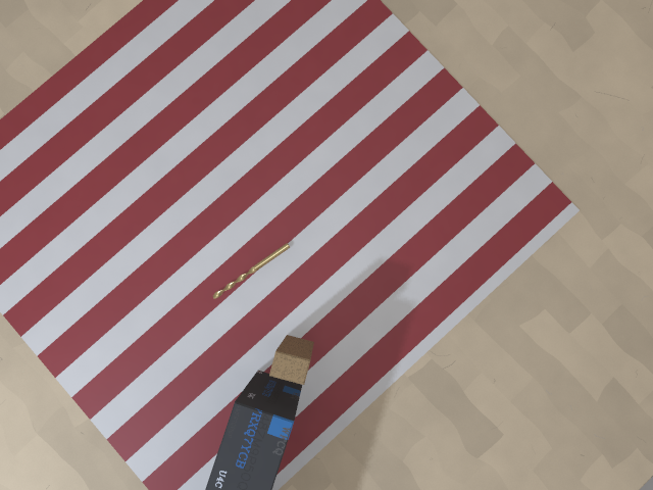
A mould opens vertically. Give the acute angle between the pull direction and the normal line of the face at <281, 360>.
1°
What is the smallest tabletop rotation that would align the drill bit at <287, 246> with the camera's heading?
55°
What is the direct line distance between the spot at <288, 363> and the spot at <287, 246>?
9.9 centimeters
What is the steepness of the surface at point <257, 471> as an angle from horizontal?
0°
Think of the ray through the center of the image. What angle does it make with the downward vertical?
4°
